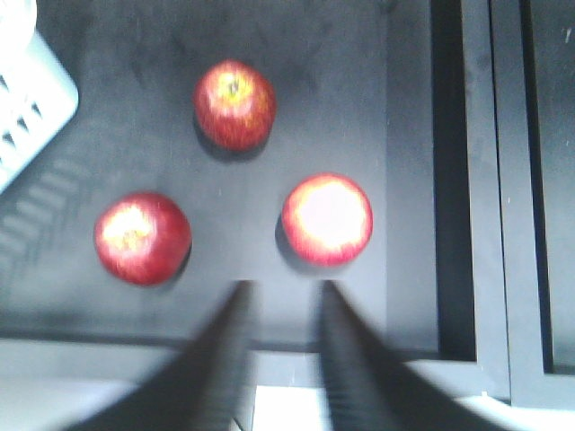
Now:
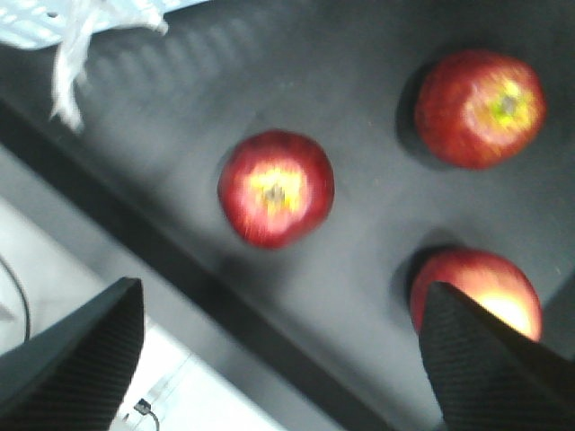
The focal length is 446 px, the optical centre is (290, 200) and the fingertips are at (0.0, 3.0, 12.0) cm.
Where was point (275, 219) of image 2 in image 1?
[139, 247]
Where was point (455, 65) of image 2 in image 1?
[196, 89]
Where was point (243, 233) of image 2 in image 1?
[127, 274]
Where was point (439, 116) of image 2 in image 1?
[207, 121]
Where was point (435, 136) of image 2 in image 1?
[217, 135]
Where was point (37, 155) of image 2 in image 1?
out of view
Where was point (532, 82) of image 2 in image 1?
[234, 65]
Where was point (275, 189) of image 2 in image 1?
[128, 231]
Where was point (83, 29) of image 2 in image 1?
out of view
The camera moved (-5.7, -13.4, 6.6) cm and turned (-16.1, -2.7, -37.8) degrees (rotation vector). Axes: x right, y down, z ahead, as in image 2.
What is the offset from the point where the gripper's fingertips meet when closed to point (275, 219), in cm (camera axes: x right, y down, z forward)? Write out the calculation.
In image 1: (139, 247)
Lens distortion: small
With the camera's turn undone = (139, 247) rotated by (16.1, 2.7, 37.8) degrees = (199, 31)
Shift in y = 31 - 219 = -188 px
Pixels from centre = 31 - 200 = -169 px
Depth = (focal length × move down - pixels from centre × move ahead) / shift = (446 × (-13.4) - (-169) × 6.6) / (-188) = (-5976.4 - (-1115.4)) / (-188) = -4861 / (-188) = 25.9 cm
Right of the camera = (x - centre x) × depth / focal length = (275 - 290) × 25.9 / 446 = -0.9 cm
Down from the camera = (y - centre y) × depth / focal length = (219 - 200) × 25.9 / 446 = 1.1 cm
From the fingertips = (right, down, depth) - fingertips = (-0.9, 1.1, 25.9) - (0.0, 3.0, 12.0) = (-0.9, -1.9, 13.9) cm
Would closing now pinch that exact spot? no
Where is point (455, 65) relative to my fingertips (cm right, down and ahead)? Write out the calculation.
In image 1: (196, 89)
Lens distortion: small
With the camera's turn undone = (196, 89) rotated by (16.1, 2.7, 37.8) degrees = (348, -82)
Shift in y = -82 - 65 = -147 px
Pixels from centre = -82 - 200 = -282 px
Depth = (focal length × move down - pixels from centre × move ahead) / shift = (446 × (-13.4) - (-282) × 6.6) / (-147) = (-5976.4 - (-1861.2)) / (-147) = -4115.2 / (-147) = 28.0 cm
Right of the camera ≈ 10.3 cm
Down from the camera ≈ -8.3 cm
From the fingertips = (right, down, depth) - fingertips = (10.3, -8.3, 28.0) - (0.0, 3.0, 12.0) = (10.3, -11.3, 16.0) cm
Would closing now pinch that exact spot? no
